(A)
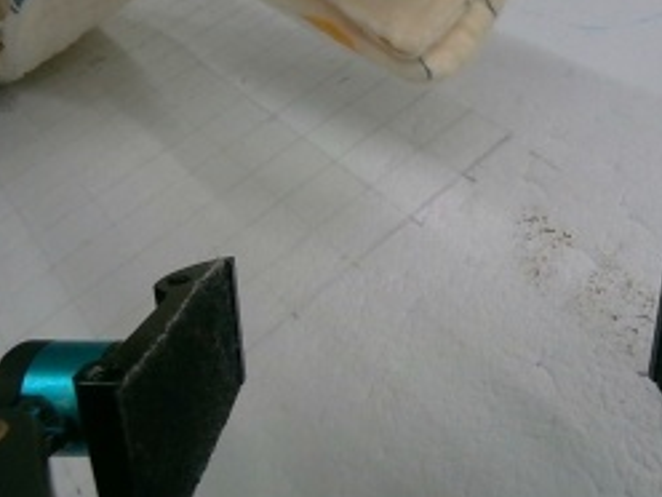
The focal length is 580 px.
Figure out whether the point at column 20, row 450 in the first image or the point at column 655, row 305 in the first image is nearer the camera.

point at column 20, row 450 in the first image

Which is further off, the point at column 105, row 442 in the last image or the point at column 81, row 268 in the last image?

point at column 81, row 268 in the last image

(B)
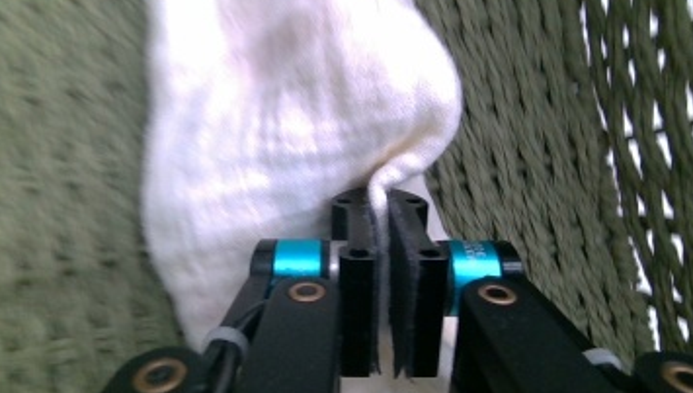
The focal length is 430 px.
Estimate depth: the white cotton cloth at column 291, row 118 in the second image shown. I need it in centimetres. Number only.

9.9

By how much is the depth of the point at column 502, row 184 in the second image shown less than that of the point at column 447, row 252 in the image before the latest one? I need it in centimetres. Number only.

3.8

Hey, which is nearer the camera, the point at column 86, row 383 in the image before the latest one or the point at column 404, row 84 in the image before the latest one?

point at column 86, row 383 in the image before the latest one

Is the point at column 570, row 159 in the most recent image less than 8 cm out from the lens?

no

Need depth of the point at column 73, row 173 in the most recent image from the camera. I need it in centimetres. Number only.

11.0

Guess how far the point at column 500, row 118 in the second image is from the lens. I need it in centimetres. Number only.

13.4

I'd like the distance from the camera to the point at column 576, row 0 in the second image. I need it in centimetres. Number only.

13.9

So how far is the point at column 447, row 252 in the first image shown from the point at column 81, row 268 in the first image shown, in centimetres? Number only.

12.2

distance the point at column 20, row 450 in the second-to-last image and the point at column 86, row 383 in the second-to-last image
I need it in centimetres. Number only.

0.9

